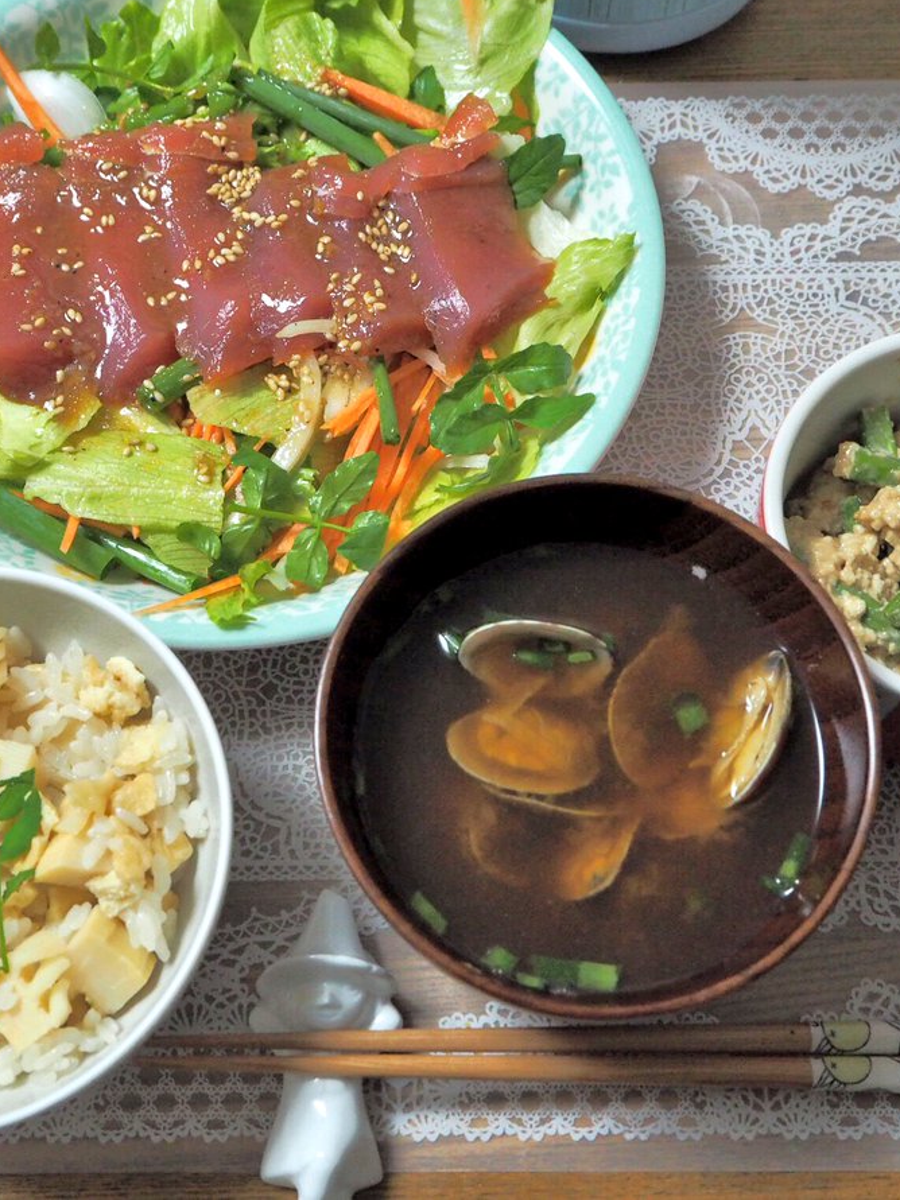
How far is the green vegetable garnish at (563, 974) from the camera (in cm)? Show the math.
Edges: (517, 969), (620, 980)
Real size: about 2.2 cm
Apparent size = sqrt((620 - 517)^2 + (980 - 969)^2) = 104 px
Focal length: about 1400 px
Depth = focal length * real size / apparent size = 1400 * 2.2 / 104 = 29.6 cm
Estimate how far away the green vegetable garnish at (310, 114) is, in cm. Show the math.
Edges: (242, 77), (381, 162)
Real size: about 4.9 cm
Apparent size = sqrt((381 - 242)^2 + (162 - 77)^2) = 163 px
Depth = focal length * real size / apparent size = 1400 * 4.9 / 163 = 42.1 cm
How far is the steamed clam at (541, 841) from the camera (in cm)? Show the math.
Edges: (463, 826), (630, 851)
Real size: about 3.8 cm
Apparent size = sqrt((630 - 463)^2 + (851 - 826)^2) = 169 px
Depth = focal length * real size / apparent size = 1400 * 3.8 / 169 = 31.5 cm
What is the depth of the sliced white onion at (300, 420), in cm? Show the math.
Edges: (311, 354), (288, 471)
Real size: about 3.3 cm
Apparent size = sqrt((311 - 288)^2 + (471 - 354)^2) = 119 px
Depth = focal length * real size / apparent size = 1400 * 3.3 / 119 = 38.8 cm
